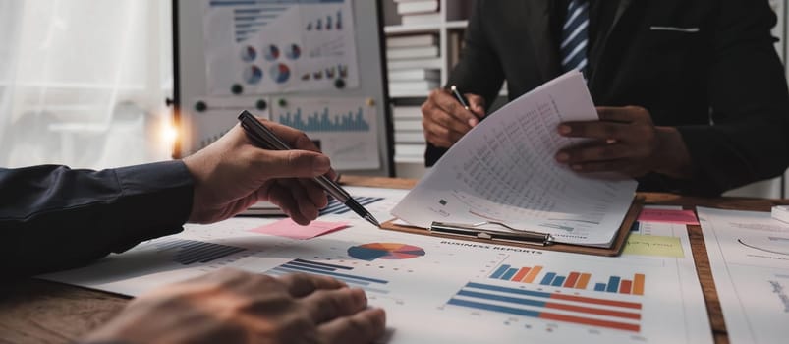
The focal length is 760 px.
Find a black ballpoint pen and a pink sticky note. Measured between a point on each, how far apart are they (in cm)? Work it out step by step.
Black ballpoint pen: at (322, 181), depth ≈ 67.1 cm
Pink sticky note: at (299, 229), depth ≈ 67.3 cm
Gap in the image plane ≈ 4.8 cm
Depth gap = 67.3 - 67.1 = 0.2 cm
Straight-line distance = sqrt(gap in the image plane^2 + depth gap^2) = sqrt(4.8^2 + 0.2^2) = 4.8 cm
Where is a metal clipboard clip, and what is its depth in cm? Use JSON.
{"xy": [491, 233], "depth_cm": 61.9}
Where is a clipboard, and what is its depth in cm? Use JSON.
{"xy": [525, 235], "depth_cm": 61.0}
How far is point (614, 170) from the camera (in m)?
0.802
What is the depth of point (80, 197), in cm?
56.7
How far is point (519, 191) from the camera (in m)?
0.735
